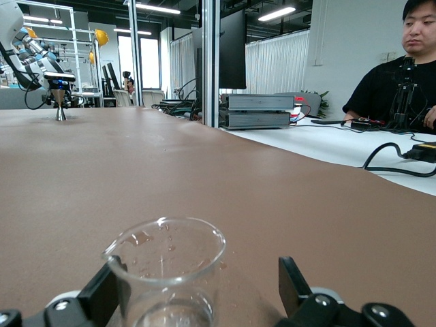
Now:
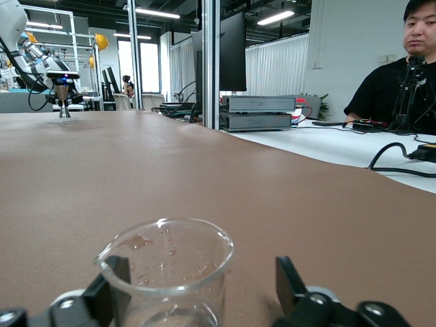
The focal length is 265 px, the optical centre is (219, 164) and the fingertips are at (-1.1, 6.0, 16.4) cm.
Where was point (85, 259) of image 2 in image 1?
[90, 254]
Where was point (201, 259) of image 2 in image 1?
[198, 254]
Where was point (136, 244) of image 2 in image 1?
[138, 240]
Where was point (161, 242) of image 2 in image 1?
[161, 239]
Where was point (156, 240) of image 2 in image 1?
[156, 236]
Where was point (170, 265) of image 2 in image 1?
[170, 260]
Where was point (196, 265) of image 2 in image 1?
[193, 260]
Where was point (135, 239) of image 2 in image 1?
[137, 236]
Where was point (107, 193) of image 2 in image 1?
[109, 190]
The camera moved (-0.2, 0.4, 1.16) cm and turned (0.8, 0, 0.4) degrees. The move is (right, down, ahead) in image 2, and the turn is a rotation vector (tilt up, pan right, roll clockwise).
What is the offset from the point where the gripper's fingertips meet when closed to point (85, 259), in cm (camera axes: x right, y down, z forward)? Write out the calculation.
In image 1: (90, 254)
Lens distortion: small
With the camera's turn undone = (90, 254) rotated by (-0.8, 0, -0.4) degrees = (90, 259)
Shift in x = 90 - 85 = 5 px, too small to triangulate
Estimated depth ≈ 19.4 cm
Right of the camera ≈ -10.0 cm
Down from the camera ≈ 7.1 cm
From the fingertips = (right, down, depth) - fingertips = (-10.0, 7.1, 19.4) - (-1.1, 6.0, 16.4) = (-8.9, 1.1, 3.0) cm
Between the fingers? no
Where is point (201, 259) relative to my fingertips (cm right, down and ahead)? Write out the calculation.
In image 1: (198, 254)
Lens distortion: small
With the camera's turn undone = (198, 254) rotated by (-0.8, 0, -0.4) degrees = (199, 258)
Shift in x = 199 - 201 = -2 px, too small to triangulate
Estimated depth ≈ 17.7 cm
Right of the camera = (x - centre x) × depth / focal length = (201 - 219) × 17.7 / 265 = -1.2 cm
Down from the camera = (y - centre y) × depth / focal length = (259 - 164) × 17.7 / 265 = 6.3 cm
From the fingertips = (right, down, depth) - fingertips = (-1.2, 6.3, 17.7) - (-1.1, 6.0, 16.4) = (-0.1, 0.3, 1.3) cm
Between the fingers? maybe
